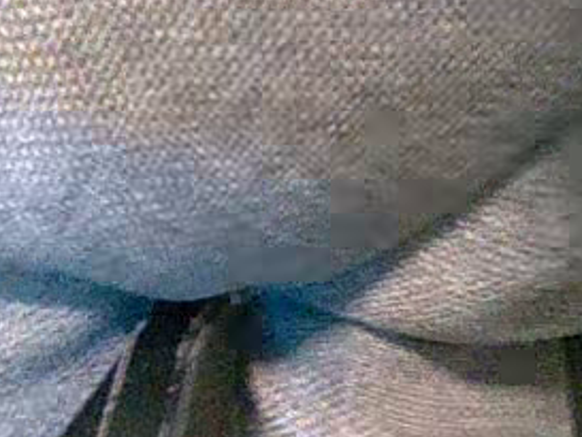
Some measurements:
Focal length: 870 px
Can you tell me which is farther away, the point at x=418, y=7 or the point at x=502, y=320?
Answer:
The point at x=502, y=320
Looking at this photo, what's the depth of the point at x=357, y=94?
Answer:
2.5 in
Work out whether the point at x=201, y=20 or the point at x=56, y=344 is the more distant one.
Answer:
The point at x=56, y=344
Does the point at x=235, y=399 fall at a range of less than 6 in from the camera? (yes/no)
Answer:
Yes
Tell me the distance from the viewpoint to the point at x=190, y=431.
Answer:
3.0 in
